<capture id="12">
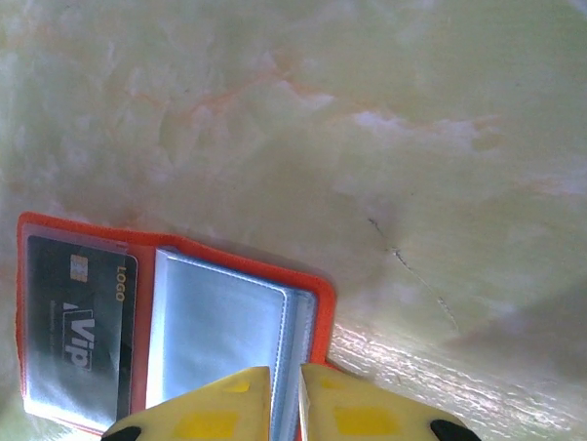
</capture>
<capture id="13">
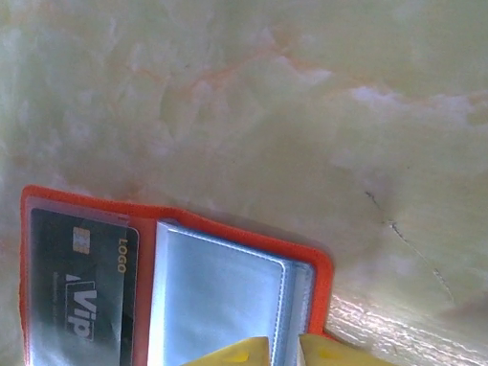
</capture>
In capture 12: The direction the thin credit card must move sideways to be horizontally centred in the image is right.
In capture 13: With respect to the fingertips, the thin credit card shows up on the left side of the frame.
